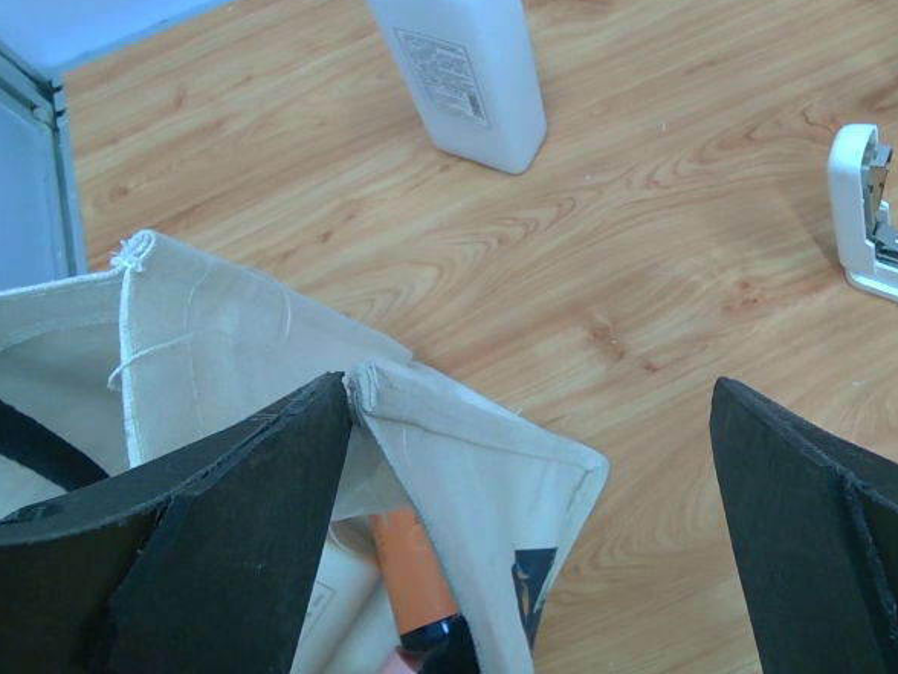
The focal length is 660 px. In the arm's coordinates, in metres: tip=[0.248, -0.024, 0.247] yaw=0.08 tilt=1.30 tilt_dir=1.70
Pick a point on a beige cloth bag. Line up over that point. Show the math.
Beige cloth bag: pixel (57, 344)
Spot straight below the gripper: (603, 511)
Offset right in the picture ≈ -0.131 m
Offset up in the picture ≈ 0.019 m
Picture right, in the arm's axes = (cos(yaw), sin(yaw)) = (cos(0.08), sin(0.08)) = (0.997, 0.080)
Picture up, in the arm's axes = (-sin(yaw), cos(yaw)) = (-0.080, 0.997)
Move = offset right · picture right + offset up · picture up = -0.131 · (0.997, 0.080) + 0.019 · (-0.080, 0.997) = (-0.132, 0.008) m
Goal = tip + move = (0.248, -0.024) + (-0.132, 0.008) = (0.116, -0.016) m
Length of the move = √((-0.132)² + 0.008²) = 0.132 m
Lined up before moving (within 0.02 m)? 0.132 ≥ 0.02, so no
